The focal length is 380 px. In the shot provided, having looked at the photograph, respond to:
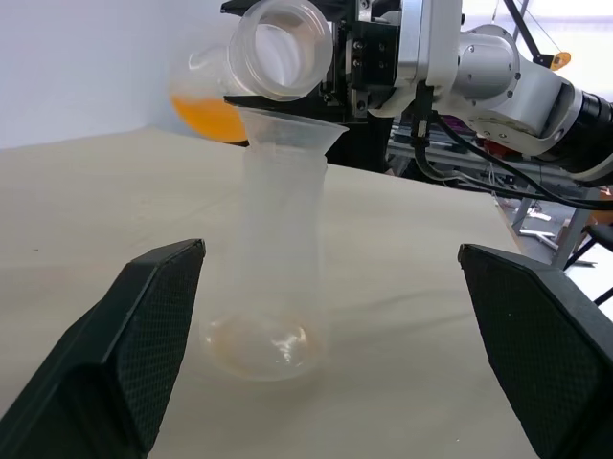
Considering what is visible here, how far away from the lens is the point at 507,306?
0.079m

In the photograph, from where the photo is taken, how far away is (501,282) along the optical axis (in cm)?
8.1

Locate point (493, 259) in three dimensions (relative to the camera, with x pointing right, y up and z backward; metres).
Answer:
(0.043, -0.007, -0.086)

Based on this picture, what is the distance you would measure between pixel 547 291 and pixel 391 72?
15.0 centimetres

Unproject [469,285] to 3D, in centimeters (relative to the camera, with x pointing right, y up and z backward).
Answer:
(4.2, -1.4, -9.7)

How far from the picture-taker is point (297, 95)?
17.7cm

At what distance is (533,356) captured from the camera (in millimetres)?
70

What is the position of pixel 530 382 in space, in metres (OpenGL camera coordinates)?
(0.042, -0.029, -0.070)

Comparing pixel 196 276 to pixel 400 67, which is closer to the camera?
pixel 196 276

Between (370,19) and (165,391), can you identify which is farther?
(370,19)

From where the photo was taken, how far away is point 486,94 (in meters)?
0.248

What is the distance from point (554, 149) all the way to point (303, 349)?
0.773 ft

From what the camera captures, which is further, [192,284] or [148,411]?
[192,284]

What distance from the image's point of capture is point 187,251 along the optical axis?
0.089 meters

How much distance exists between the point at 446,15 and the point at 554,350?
17.2 cm

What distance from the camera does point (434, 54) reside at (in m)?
0.184

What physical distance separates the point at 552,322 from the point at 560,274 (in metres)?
0.013

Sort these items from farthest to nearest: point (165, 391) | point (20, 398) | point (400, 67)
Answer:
point (400, 67) > point (165, 391) > point (20, 398)

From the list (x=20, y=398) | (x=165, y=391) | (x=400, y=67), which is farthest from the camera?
(x=400, y=67)

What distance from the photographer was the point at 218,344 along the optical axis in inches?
9.98

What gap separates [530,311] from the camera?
0.233ft

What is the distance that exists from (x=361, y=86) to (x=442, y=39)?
45 millimetres

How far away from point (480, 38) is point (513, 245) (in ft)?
1.262
